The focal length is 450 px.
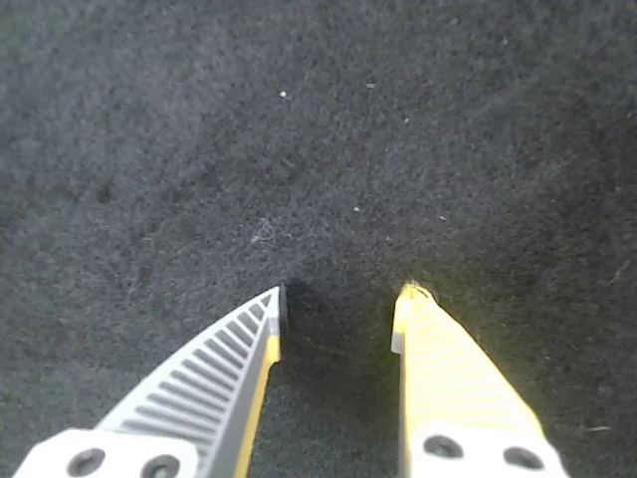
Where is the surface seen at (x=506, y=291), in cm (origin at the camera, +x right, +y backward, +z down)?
(6.3, -15.0, 1.7)

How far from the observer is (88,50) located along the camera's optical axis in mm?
143

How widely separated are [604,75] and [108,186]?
159 mm

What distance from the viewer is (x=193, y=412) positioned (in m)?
0.088

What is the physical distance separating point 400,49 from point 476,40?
0.87 inches

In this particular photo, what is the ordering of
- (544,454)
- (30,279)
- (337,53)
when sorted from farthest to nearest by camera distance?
(30,279) > (337,53) > (544,454)

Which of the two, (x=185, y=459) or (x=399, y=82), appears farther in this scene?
(x=399, y=82)

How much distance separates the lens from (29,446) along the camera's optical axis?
17.9 cm

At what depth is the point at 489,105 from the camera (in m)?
0.137

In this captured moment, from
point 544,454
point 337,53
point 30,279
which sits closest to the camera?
point 544,454

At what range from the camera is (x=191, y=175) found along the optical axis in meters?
0.149

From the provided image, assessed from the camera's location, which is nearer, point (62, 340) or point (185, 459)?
point (185, 459)

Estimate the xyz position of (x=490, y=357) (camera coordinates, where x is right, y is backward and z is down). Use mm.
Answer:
(60, -156, 41)

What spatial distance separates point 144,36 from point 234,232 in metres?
0.067

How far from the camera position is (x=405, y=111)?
13.9 cm

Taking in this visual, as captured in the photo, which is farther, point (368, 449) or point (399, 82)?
point (368, 449)

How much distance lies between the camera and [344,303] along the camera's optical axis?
155 mm

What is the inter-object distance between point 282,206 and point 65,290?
3.36 inches

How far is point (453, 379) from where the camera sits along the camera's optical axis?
0.308ft

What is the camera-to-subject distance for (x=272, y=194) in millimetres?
149

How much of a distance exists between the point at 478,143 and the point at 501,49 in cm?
2.8

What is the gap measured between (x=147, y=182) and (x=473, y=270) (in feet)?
0.369

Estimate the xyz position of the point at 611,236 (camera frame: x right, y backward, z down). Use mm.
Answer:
(93, -143, -1)
